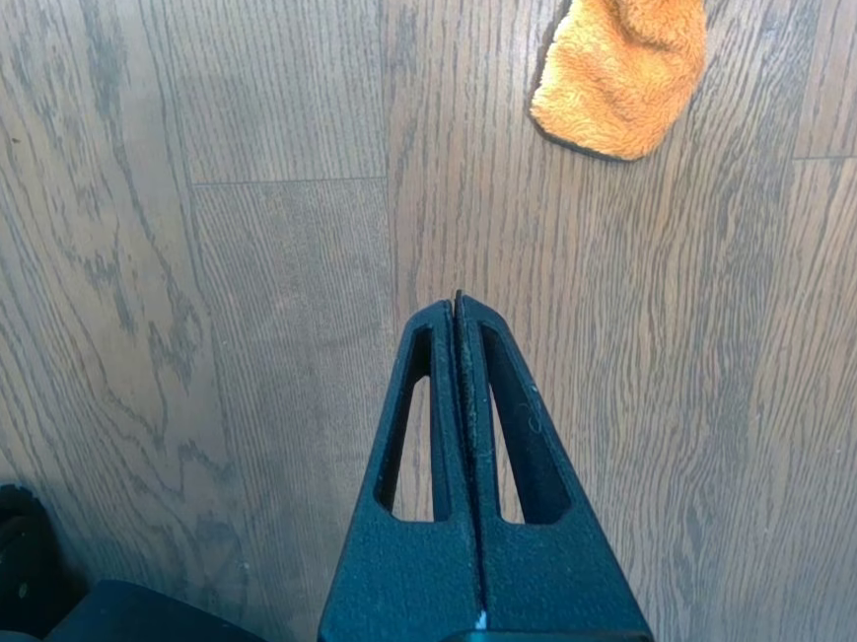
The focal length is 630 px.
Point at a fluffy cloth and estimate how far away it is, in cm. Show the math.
Pixel: (621, 73)
Edges: (553, 40), (695, 86)
Span in the image = √((695 − 553)² + (86 − 40)²) = 149 px
Real span ≈ 8.3 cm
Distance = focal length × real span / span in the image = 630 × 8.3 / 149 = 35.1 cm
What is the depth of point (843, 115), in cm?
38.4
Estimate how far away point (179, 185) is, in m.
0.41
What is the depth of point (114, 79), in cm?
38.3
